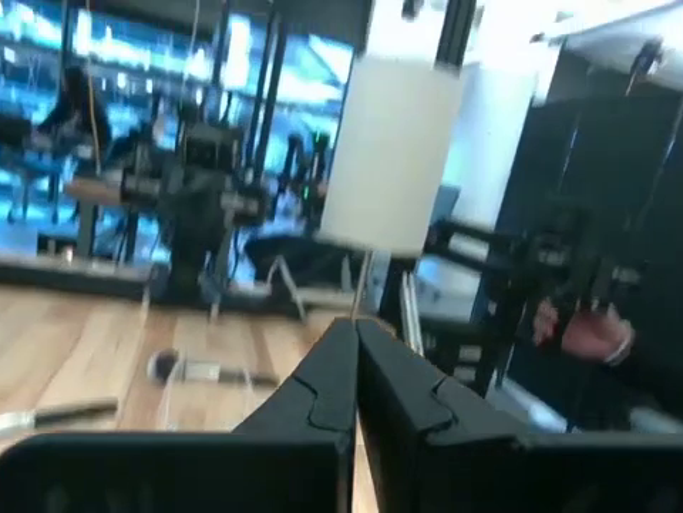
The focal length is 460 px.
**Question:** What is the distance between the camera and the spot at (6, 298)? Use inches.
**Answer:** Around 25.1 inches

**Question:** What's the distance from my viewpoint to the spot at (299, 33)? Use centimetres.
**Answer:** Around 409.0 centimetres

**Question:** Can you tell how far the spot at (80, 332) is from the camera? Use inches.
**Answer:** Around 23.0 inches

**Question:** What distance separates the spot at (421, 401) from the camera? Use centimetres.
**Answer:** Around 6.8 centimetres

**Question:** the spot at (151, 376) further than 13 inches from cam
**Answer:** Yes

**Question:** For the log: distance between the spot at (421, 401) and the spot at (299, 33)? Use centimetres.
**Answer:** Around 450.9 centimetres

